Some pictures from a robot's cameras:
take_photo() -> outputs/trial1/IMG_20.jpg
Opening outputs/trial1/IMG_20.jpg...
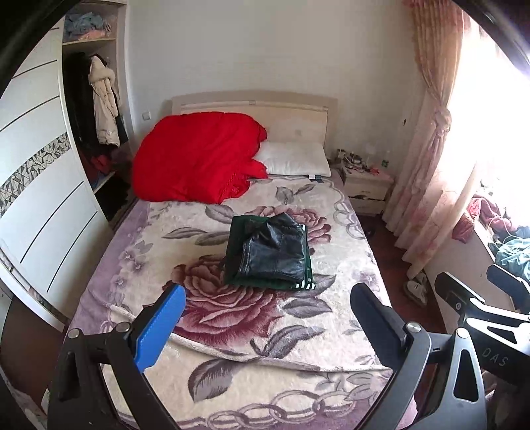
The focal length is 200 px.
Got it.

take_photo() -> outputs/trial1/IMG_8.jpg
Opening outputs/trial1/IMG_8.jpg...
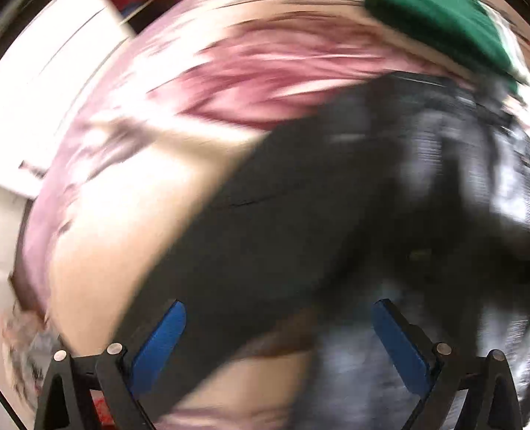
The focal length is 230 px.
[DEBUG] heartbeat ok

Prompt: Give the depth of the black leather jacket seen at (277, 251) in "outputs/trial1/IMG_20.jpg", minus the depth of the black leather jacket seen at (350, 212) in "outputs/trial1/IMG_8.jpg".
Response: 45.0 cm

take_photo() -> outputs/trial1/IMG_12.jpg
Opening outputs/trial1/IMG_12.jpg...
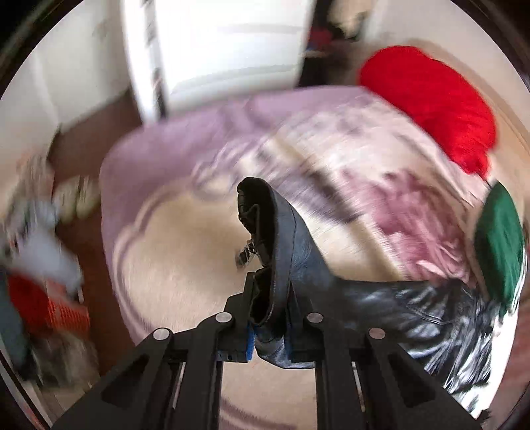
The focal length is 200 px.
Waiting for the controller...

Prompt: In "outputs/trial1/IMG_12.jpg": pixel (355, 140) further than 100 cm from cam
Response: no

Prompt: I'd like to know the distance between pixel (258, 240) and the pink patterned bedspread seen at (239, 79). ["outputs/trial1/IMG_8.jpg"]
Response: roughly 21.4 cm

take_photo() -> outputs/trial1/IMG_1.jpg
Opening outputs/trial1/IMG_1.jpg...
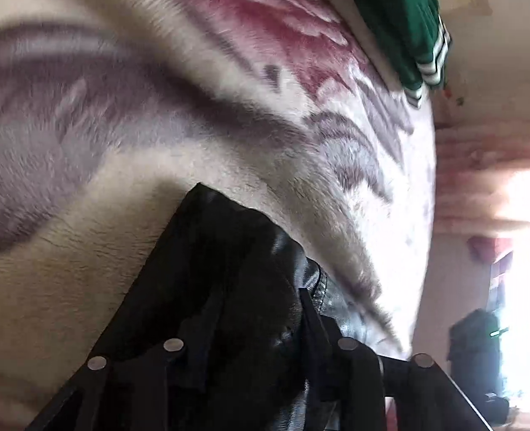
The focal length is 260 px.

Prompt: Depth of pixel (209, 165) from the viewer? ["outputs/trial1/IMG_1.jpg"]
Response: roughly 14.0 cm

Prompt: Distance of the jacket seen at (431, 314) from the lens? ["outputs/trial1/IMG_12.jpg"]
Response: roughly 20.5 cm

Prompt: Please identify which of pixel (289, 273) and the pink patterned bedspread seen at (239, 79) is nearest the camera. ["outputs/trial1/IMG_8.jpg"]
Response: pixel (289, 273)

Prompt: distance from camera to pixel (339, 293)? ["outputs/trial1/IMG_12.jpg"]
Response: roughly 21.9 cm

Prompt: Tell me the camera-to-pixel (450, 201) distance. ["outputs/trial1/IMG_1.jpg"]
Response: roughly 104.1 cm

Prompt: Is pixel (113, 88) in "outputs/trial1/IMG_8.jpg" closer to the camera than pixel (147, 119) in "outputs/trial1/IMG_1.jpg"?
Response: no

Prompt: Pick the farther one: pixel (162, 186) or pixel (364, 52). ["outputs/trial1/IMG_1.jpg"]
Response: pixel (364, 52)

